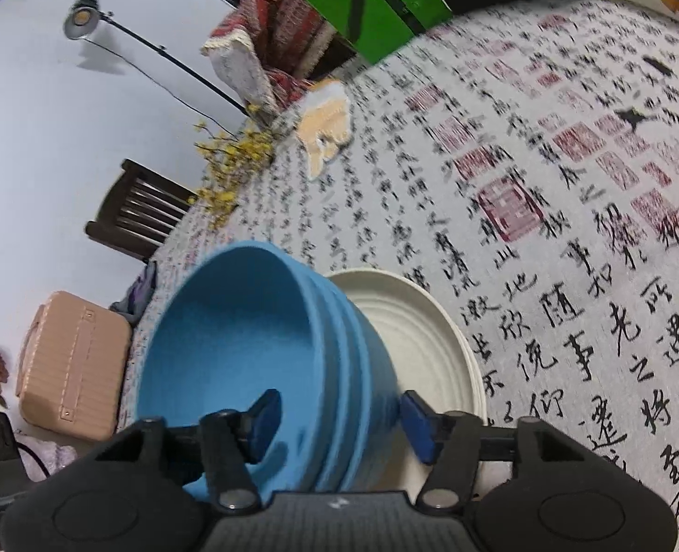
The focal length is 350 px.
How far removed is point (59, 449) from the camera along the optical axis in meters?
0.448

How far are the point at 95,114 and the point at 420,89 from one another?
4.950ft

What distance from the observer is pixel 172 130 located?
61.03 inches

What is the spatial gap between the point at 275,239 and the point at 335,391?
1.198 ft

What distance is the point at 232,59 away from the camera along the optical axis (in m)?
0.903

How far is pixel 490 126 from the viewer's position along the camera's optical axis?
295 millimetres

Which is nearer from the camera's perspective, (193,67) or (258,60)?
(258,60)

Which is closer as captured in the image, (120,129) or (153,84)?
(120,129)

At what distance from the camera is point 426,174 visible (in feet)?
1.054

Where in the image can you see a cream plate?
(428,347)

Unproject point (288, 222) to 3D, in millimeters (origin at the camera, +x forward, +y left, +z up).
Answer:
(450, 67, 71)

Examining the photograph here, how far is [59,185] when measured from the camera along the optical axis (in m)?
0.899

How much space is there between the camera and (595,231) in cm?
18.9

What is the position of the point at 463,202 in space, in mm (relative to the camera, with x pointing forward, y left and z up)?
(277, -104, 64)

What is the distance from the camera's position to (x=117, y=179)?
3.722 ft

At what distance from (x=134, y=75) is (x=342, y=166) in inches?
73.36

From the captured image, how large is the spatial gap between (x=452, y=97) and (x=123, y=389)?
0.848 meters
